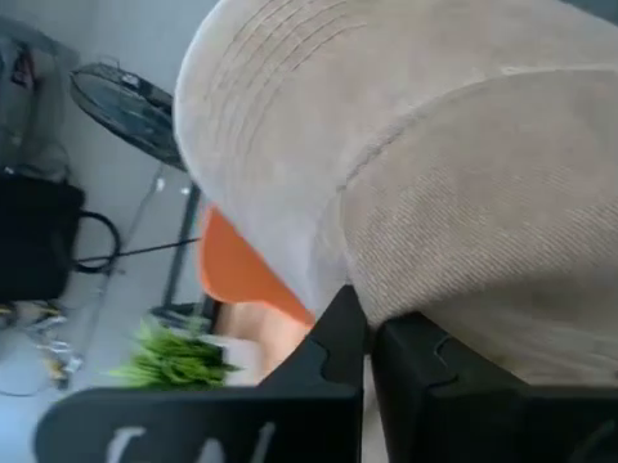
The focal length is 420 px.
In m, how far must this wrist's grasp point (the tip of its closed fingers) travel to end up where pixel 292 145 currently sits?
0.053

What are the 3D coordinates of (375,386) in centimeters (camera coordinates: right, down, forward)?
(1.5, 3.4, 9.1)

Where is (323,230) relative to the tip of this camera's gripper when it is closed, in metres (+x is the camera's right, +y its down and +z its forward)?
(-0.011, -0.020, 0.001)

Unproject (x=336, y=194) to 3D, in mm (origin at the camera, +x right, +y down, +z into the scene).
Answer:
(7, -9, 107)

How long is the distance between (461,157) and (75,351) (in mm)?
2422

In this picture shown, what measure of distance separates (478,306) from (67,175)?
250.9cm

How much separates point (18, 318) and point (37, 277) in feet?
1.841

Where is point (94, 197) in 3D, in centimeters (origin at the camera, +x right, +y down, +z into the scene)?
(-104.3, -16.6, 207.7)

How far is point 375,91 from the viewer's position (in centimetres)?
11.3

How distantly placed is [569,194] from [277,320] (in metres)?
0.422

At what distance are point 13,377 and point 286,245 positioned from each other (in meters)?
2.891

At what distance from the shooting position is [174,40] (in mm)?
2046

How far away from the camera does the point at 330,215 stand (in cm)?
10.7

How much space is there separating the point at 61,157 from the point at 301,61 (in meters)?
2.524

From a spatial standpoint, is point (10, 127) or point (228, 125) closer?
point (228, 125)

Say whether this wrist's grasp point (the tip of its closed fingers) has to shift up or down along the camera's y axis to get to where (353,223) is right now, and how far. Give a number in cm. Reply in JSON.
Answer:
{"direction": "up", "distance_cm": 2.2}

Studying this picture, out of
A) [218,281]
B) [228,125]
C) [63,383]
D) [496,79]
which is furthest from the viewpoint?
[63,383]

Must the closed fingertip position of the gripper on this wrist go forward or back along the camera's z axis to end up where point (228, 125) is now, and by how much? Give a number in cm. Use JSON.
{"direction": "forward", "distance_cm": 3.7}

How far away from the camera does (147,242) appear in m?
1.884

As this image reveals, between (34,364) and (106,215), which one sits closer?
(106,215)

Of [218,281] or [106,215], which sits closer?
[218,281]

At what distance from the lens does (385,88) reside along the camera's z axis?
11.3 cm

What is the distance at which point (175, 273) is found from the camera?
1.766 m

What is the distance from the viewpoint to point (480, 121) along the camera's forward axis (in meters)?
0.099

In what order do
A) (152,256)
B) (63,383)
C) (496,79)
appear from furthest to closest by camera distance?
1. (63,383)
2. (152,256)
3. (496,79)

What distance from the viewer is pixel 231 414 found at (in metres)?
0.035

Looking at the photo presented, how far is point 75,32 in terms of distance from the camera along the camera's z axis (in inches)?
98.28
